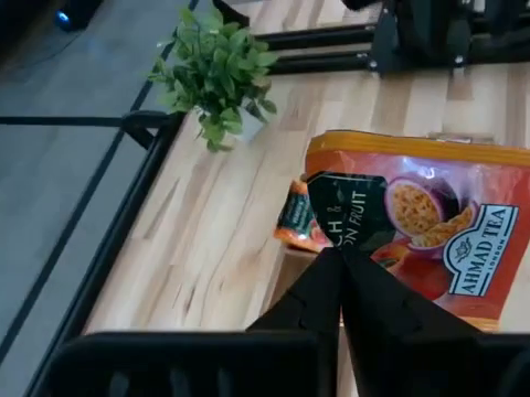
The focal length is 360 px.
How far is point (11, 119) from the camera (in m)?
2.642
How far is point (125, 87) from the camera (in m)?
2.310
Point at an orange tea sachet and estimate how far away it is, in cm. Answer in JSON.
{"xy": [433, 203], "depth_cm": 11.0}
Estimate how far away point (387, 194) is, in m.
0.110
